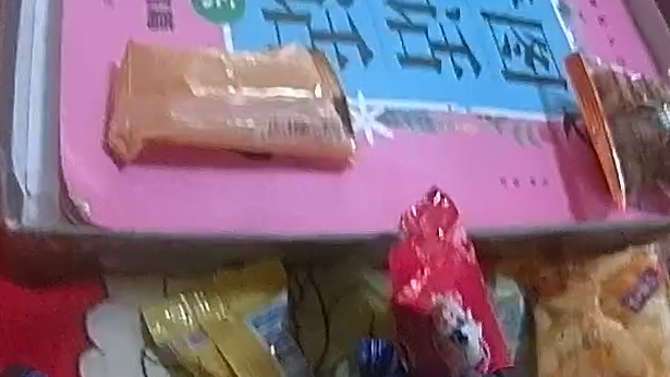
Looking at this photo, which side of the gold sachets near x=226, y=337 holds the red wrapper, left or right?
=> right
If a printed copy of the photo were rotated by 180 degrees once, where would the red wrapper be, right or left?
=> left
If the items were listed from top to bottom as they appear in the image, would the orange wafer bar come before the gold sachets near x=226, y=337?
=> yes
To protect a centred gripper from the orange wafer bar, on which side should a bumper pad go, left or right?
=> left
